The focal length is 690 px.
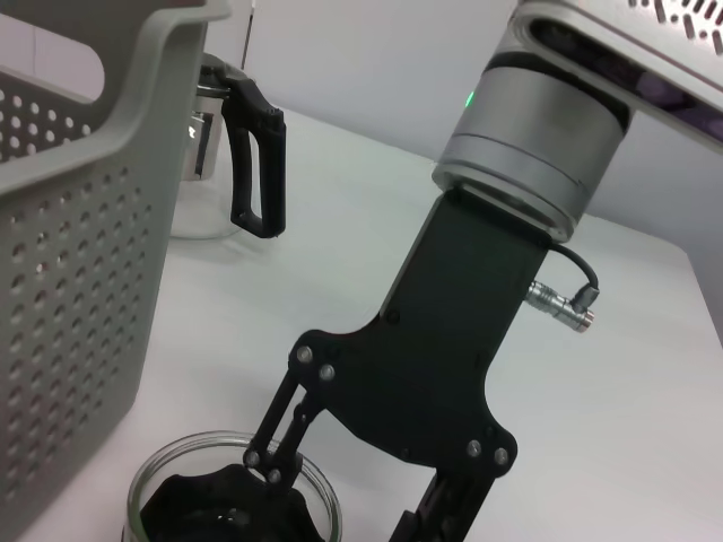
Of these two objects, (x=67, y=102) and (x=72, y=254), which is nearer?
(x=72, y=254)

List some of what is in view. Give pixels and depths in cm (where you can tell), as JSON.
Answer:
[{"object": "black handle", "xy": [254, 158]}, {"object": "teacup", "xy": [232, 497], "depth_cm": 26.8}]

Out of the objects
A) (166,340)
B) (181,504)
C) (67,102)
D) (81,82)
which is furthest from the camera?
(81,82)

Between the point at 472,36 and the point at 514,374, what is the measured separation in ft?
1.60

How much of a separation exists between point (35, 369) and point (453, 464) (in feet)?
0.46

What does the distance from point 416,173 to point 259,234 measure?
0.34 metres

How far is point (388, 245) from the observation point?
0.59 m

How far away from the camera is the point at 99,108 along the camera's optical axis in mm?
313

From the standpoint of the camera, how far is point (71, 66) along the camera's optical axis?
59.3 cm

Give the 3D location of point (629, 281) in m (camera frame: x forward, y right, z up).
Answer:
(0.664, 0.264, -0.006)

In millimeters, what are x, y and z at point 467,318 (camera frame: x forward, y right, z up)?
(231, 38, -15)

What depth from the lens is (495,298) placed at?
231 millimetres

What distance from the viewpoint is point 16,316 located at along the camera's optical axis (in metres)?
0.20

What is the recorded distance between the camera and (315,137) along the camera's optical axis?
81.8 centimetres

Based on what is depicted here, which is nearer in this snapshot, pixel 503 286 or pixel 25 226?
pixel 25 226

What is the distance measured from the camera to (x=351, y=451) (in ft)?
1.16

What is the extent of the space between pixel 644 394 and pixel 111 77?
0.39 metres

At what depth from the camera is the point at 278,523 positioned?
0.861 feet
